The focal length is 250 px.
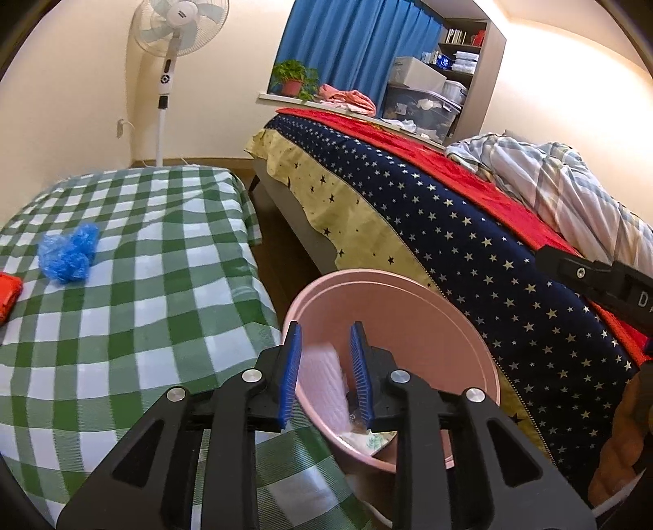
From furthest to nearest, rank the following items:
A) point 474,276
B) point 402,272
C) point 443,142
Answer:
point 443,142, point 402,272, point 474,276

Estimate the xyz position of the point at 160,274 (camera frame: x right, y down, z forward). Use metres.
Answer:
(-0.158, 0.008, 0.202)

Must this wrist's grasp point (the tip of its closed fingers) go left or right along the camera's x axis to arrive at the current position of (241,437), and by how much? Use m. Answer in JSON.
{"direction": "left", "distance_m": 0.021}

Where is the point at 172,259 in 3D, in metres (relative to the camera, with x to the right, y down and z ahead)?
(-0.156, -0.007, 0.220)

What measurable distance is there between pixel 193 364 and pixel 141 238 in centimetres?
17.0

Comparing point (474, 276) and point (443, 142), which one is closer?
point (474, 276)

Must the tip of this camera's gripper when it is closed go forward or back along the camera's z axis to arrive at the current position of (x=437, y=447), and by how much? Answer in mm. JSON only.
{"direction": "back", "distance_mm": 84}

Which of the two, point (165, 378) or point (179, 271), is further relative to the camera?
point (179, 271)

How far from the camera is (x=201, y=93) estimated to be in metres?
0.995

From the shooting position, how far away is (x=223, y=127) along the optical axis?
1199 mm

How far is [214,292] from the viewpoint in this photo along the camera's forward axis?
20.2 cm

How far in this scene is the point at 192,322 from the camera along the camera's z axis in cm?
17.6

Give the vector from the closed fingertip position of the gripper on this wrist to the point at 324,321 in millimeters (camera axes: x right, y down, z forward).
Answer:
(-3, 31, 166)

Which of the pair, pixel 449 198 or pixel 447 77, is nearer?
pixel 449 198

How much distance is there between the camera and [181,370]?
0.143 metres

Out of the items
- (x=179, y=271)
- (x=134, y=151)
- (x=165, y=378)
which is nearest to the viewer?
(x=165, y=378)

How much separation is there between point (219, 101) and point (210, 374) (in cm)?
145.7

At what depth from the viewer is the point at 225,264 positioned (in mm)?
233

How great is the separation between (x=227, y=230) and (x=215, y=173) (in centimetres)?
20.2

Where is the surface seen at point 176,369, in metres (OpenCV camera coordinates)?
(-0.105, 0.072, 0.142)

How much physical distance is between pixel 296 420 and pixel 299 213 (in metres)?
0.595

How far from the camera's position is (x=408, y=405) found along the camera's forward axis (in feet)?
0.204

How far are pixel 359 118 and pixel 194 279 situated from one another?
5.516ft

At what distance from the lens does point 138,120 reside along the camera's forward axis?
899mm

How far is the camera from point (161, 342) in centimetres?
15.4

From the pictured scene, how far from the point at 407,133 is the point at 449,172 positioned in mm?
1740

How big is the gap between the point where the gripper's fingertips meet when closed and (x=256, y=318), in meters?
0.087
